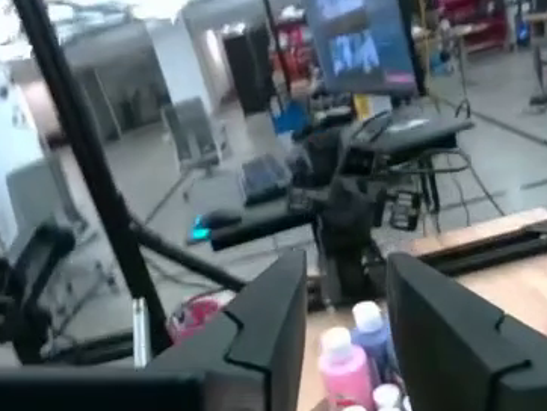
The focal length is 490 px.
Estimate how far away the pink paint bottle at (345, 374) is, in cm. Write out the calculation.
Physical size ≈ 7.6 cm
Opposite edges: (334, 327), (353, 404)
Size in the image = √((353 - 334)² + (404 - 327)²) = 79 px
Distance = focal length × physical size / size in the image = 490 × 7.6 / 79 = 47.1 cm
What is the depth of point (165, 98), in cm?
538.6
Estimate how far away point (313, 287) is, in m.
0.89
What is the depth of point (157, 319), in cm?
86.2
